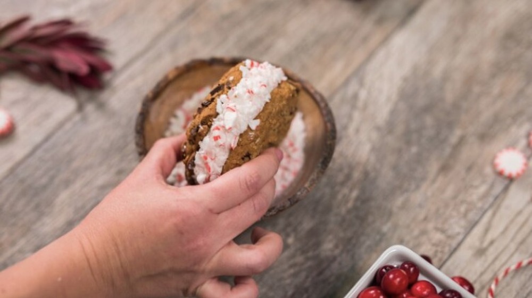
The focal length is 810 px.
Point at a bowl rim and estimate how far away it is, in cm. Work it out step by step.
Location: (233, 61)
Endpoints: (152, 89), (332, 151)
Span in the image = sqrt((332 - 152)^2 + (151 - 89)^2) = 190 px
Physical span ≈ 13.5 cm
Distance = focal length * physical span / span in the image = 810 * 13.5 / 190 = 57.6 cm
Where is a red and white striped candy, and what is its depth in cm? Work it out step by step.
Location: (510, 163)
Endpoints: (493, 160), (526, 166)
Span in the image = sqrt((526 - 493)^2 + (166 - 160)^2) = 34 px
Physical span ≈ 2.6 cm
Distance = focal length * physical span / span in the image = 810 * 2.6 / 34 = 61.9 cm
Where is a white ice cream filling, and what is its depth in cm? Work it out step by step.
Location: (235, 117)
Endpoints: (196, 180), (268, 64)
Span in the image = sqrt((268 - 196)^2 + (180 - 64)^2) = 137 px
Physical span ≈ 8.8 cm
Distance = focal length * physical span / span in the image = 810 * 8.8 / 137 = 52.0 cm
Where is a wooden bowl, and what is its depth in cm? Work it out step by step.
Location: (210, 75)
Endpoints: (149, 91), (333, 150)
Span in the image = sqrt((333 - 149)^2 + (150 - 91)^2) = 193 px
Physical span ≈ 14.0 cm
Distance = focal length * physical span / span in the image = 810 * 14.0 / 193 = 58.8 cm
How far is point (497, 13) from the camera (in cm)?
70.2
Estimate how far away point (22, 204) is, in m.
0.617
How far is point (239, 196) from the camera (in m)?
0.495
